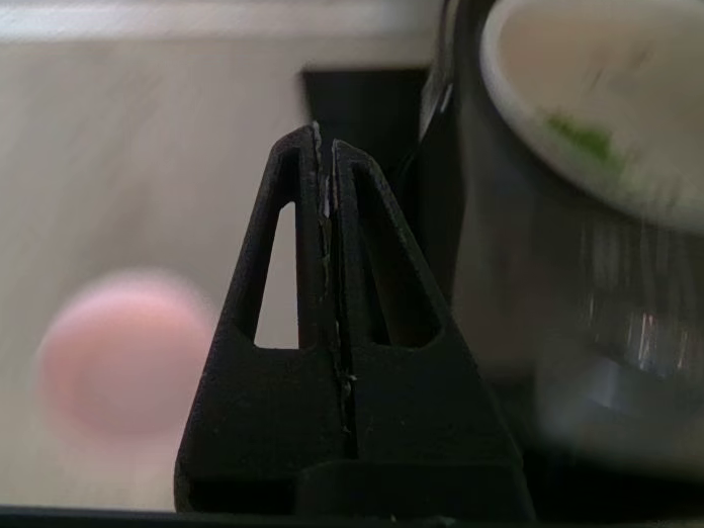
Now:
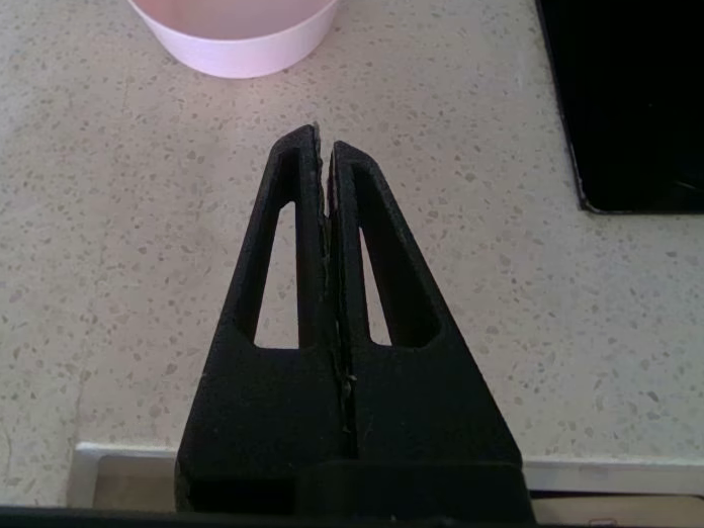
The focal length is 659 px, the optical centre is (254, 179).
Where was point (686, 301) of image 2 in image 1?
out of view
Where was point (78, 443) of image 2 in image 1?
out of view
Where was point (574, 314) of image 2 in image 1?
out of view
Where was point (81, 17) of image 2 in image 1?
[12, 390]
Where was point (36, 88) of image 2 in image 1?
out of view
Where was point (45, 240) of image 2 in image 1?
out of view
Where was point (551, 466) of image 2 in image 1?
out of view
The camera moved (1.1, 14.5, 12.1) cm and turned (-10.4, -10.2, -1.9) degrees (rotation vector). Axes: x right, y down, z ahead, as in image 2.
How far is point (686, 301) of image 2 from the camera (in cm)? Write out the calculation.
Match in image 1: out of view, so can't triangulate
Estimated depth: about 27.4 cm
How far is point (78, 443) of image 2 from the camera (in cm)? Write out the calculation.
Match in image 1: out of view, so can't triangulate
Estimated depth: about 26.0 cm
